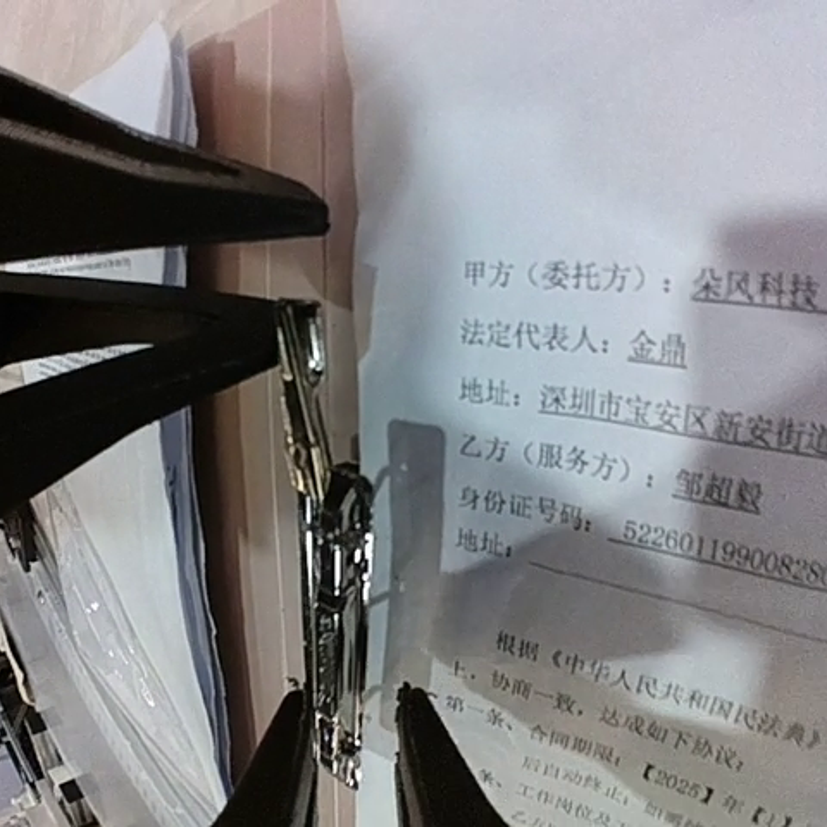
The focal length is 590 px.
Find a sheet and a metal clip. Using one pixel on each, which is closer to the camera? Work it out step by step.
Sheet: at (626, 242), depth ≈ 7.1 cm
Metal clip: at (335, 491), depth ≈ 10.2 cm
Depths: 7.1 < 10.2
Answer: sheet
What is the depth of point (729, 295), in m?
0.062
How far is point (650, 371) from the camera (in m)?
0.072
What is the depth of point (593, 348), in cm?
7.7
